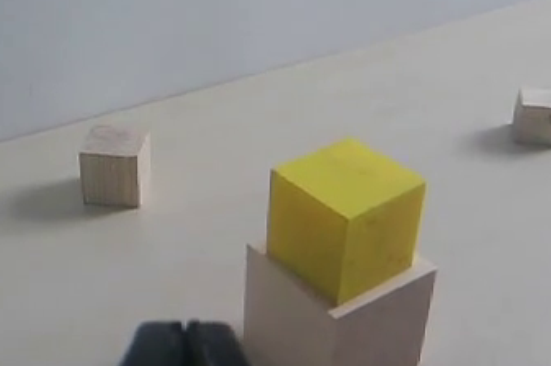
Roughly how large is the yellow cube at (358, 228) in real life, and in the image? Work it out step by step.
True span ≈ 9.3 cm
Opposite edges: (270, 181), (413, 258)
Apparent span = sqrt((413 - 270)^2 + (258 - 181)^2) = 162 px
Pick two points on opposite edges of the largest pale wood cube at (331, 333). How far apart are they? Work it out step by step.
True span ≈ 11.1 cm
Opposite edges: (244, 327), (423, 340)
Apparent span = sqrt((423 - 244)^2 + (340 - 327)^2) = 179 px
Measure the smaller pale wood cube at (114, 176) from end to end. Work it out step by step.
True span ≈ 6.7 cm
Opposite edges: (114, 126), (114, 206)
Apparent span = 206 - 126 = 80 px
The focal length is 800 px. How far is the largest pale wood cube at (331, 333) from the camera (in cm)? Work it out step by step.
Distance from the camera = focal length * true span / apparent span = 800 * 11.1 / 179 = 49.6 cm
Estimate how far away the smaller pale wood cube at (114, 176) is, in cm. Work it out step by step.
Distance from the camera = focal length * true span / apparent span = 800 * 6.7 / 80 = 67.0 cm
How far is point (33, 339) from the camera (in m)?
0.54
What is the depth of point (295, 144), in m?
0.75
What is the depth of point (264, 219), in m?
0.65
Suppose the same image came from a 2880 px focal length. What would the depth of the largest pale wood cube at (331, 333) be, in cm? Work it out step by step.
Distance from the camera = focal length * true span / apparent span = 2880 * 11.1 / 179 = 178.6 cm
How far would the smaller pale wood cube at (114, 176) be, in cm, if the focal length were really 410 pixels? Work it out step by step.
Distance from the camera = focal length * true span / apparent span = 410 * 6.7 / 80 = 34.3 cm
